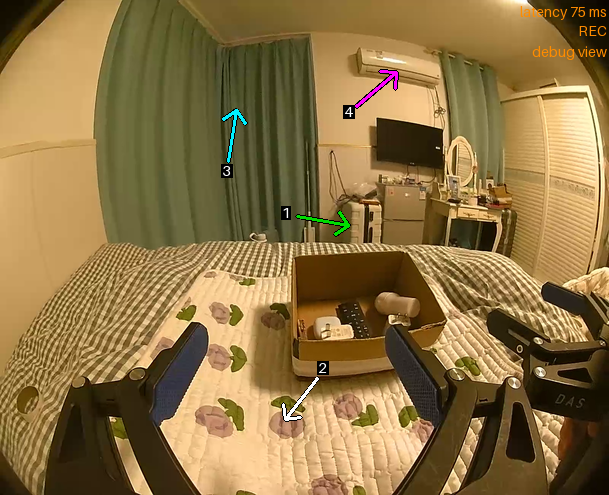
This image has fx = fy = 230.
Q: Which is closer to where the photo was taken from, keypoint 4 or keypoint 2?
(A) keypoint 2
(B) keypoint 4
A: A
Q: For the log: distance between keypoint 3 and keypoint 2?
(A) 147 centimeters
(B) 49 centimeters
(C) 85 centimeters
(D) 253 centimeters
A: D
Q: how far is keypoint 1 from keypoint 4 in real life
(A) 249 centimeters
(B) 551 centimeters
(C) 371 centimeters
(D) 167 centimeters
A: D
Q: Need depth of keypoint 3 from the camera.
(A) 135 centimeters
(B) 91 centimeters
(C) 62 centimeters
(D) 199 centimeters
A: D
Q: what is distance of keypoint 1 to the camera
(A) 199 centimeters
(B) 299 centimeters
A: A
